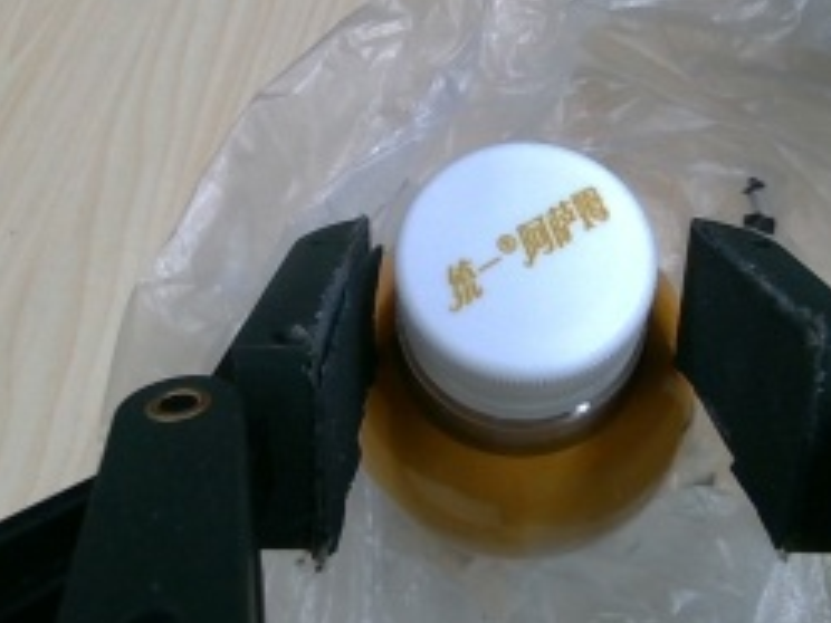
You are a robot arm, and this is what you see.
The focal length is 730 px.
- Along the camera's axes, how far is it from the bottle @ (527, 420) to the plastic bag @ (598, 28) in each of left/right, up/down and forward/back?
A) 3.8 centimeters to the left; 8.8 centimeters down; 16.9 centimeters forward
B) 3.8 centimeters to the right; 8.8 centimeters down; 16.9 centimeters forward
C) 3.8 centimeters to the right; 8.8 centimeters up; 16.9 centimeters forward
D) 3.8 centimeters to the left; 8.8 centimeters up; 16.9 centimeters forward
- C
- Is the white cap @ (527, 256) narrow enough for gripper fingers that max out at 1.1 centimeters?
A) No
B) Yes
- A
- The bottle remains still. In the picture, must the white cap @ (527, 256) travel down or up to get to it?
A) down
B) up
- A
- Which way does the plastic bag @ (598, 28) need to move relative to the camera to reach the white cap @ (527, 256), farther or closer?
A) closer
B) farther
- A
